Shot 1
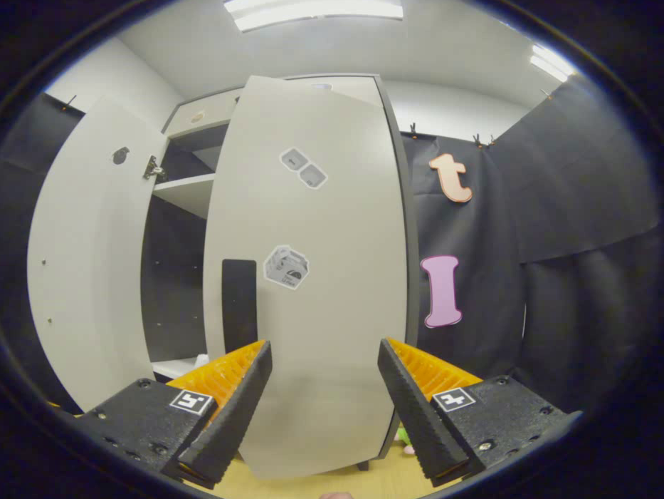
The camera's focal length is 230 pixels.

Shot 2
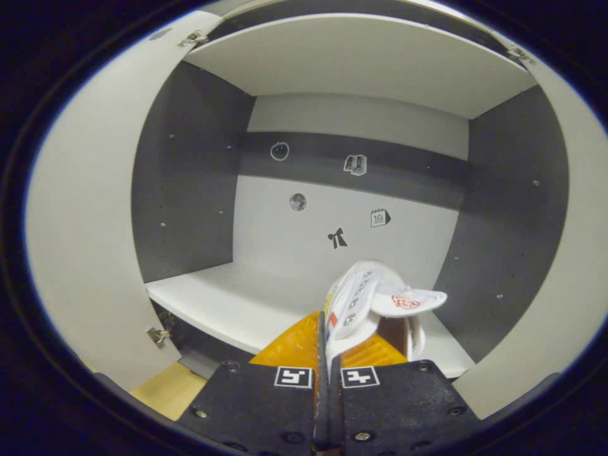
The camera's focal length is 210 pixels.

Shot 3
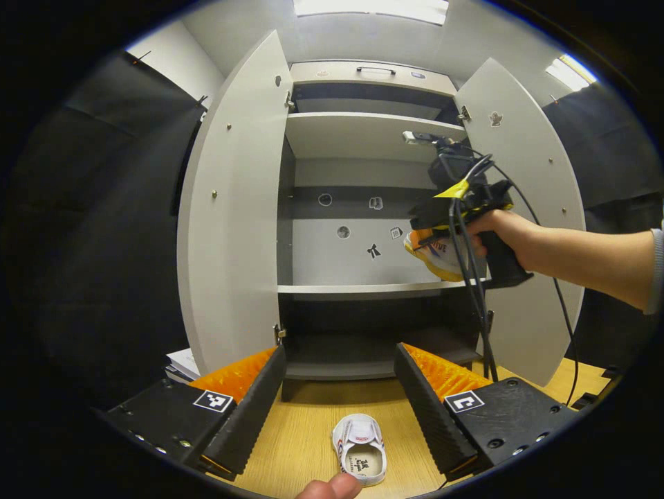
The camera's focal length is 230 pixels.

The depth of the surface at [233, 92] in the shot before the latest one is 32.0 centimeters.
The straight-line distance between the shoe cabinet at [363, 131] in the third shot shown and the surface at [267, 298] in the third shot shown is 58.2 centimeters.
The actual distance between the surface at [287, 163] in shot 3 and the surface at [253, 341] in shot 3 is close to 55.3 centimeters.
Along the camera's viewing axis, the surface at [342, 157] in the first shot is 30.7 centimeters out.
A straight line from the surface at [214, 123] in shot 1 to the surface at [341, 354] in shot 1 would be 54.3 centimeters long.
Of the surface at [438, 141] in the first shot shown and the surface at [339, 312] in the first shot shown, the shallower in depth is the surface at [339, 312] in the first shot shown.
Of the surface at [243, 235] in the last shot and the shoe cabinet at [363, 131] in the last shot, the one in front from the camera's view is the surface at [243, 235] in the last shot.
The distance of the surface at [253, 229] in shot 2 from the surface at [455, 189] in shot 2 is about 45.4 centimeters.
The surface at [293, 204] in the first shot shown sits 28.2 centimeters from the camera.
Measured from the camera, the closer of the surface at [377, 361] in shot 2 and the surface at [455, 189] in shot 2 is the surface at [377, 361] in shot 2.
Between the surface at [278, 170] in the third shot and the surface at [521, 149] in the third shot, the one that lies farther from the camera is the surface at [278, 170] in the third shot.
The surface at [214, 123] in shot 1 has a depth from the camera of 37.3 centimeters.
